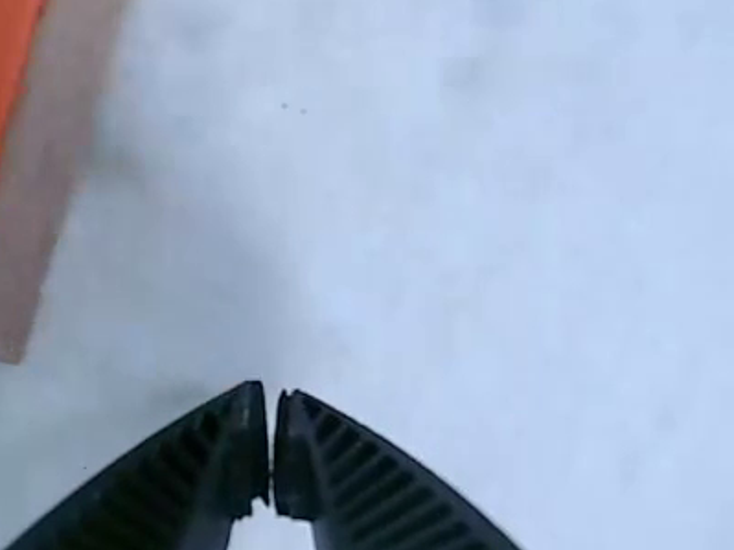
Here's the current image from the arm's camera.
How far away from the viewer does the spot at (523,157) sit? Use a full sentence.
Measured from the camera, the spot at (523,157) is 13.1 centimetres away.
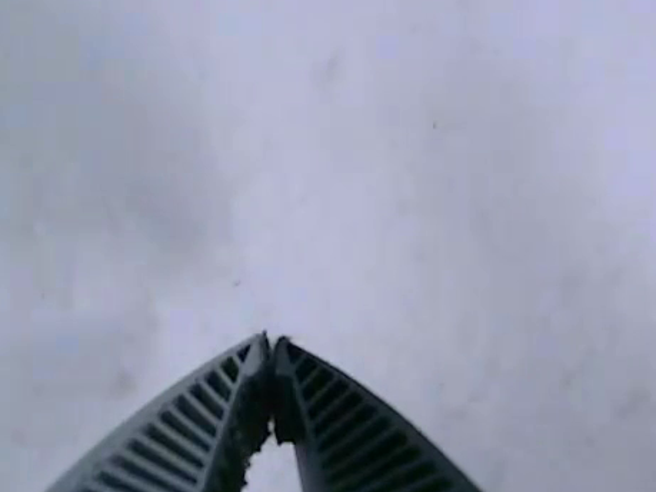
How far away from the viewer does the spot at (170,328) sit? Use a full sentence.
Measured from the camera, the spot at (170,328) is 14.2 centimetres away.
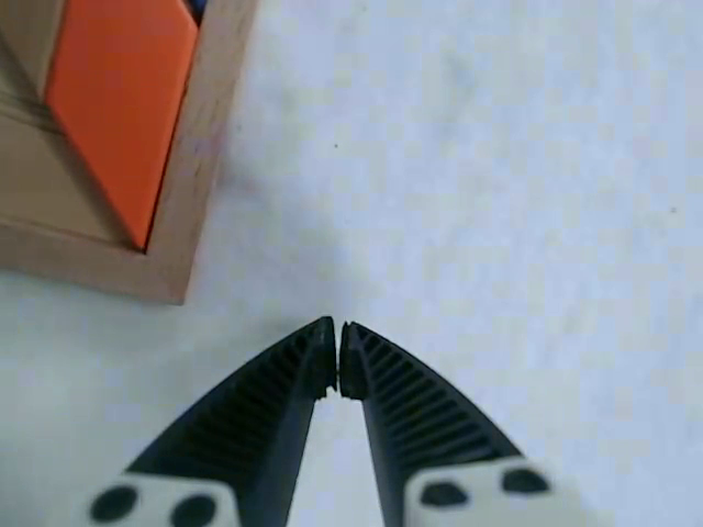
How far away from the viewer does the spot at (587,143) sit? Use a full sentence.
Measured from the camera, the spot at (587,143) is 12.8 centimetres away.
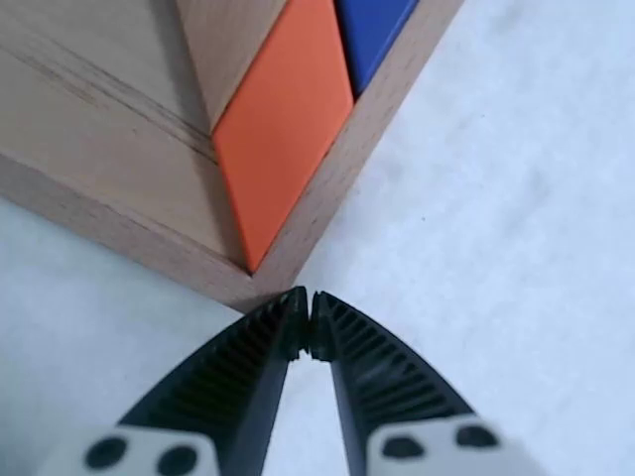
How far away from the viewer does the spot at (398,424) sit? Use a full sentence.
Measured from the camera, the spot at (398,424) is 7.7 centimetres away.
